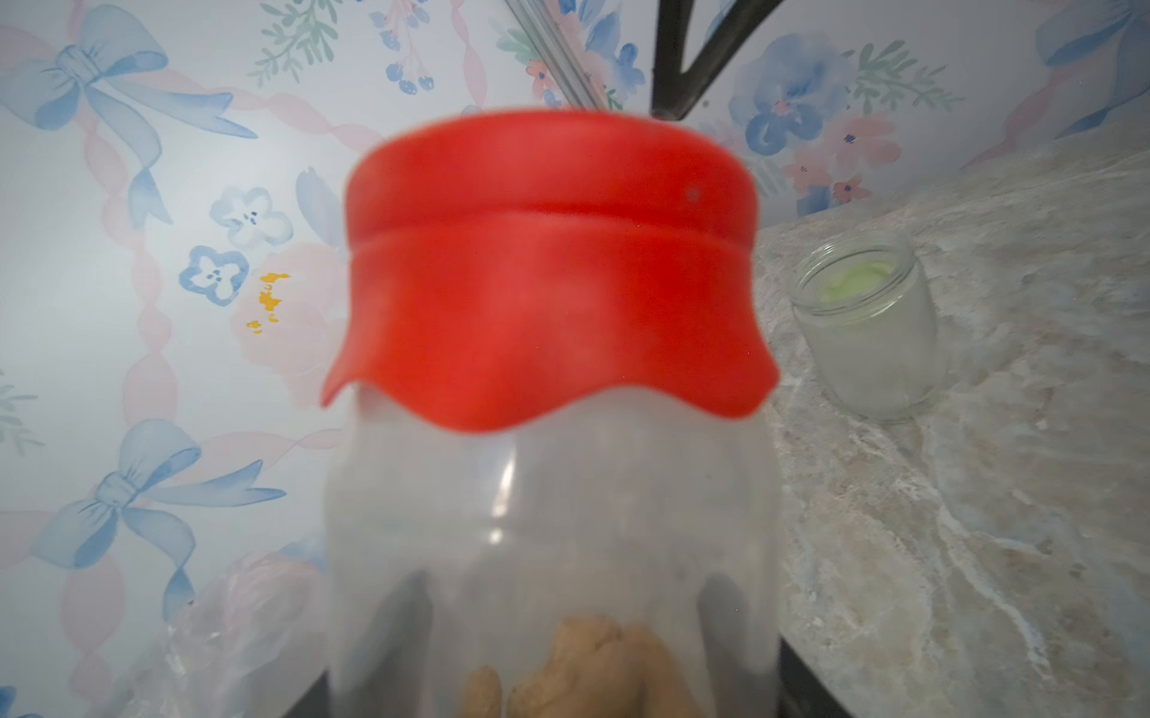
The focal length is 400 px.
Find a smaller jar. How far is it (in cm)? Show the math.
Position in the image: (860, 292)
Endpoints: (837, 238), (908, 415)
Apparent span = √((908 − 837)² + (415 − 238)²) = 191 px
Physical span ≈ 14.7 cm
Depth = focal length × physical span / apparent span = 400 × 14.7 / 191 = 30.8 cm
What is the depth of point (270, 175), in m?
0.48
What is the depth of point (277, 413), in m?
0.48
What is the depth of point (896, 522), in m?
0.28
